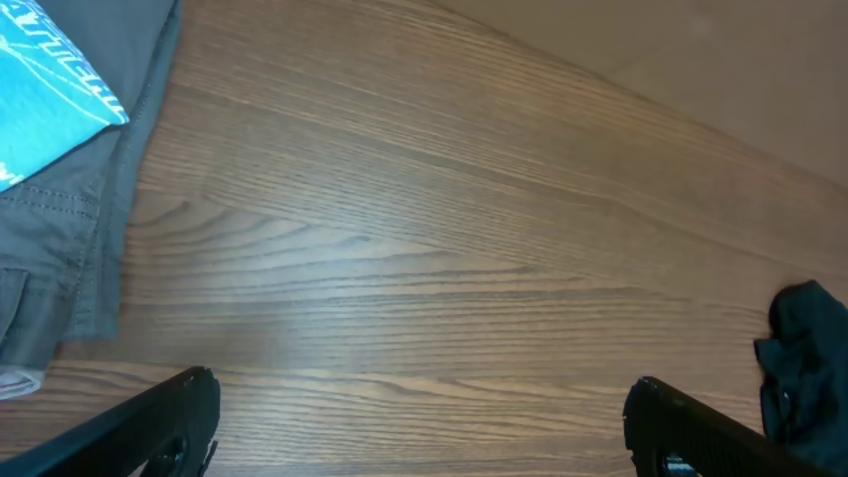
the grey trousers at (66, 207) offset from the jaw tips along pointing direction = 146 mm
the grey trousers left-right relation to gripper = left
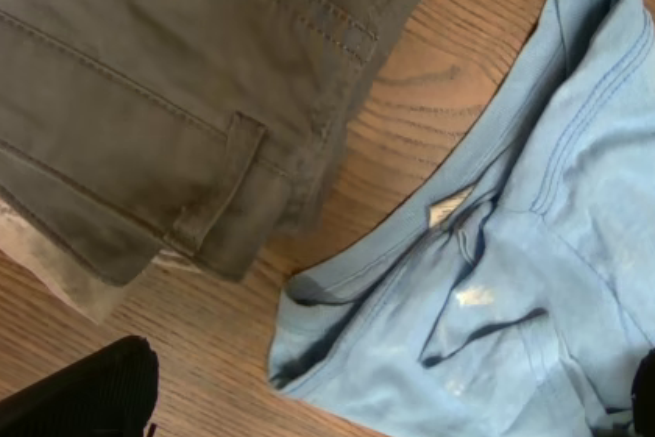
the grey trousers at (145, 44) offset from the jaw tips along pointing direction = 87 mm
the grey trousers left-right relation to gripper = left
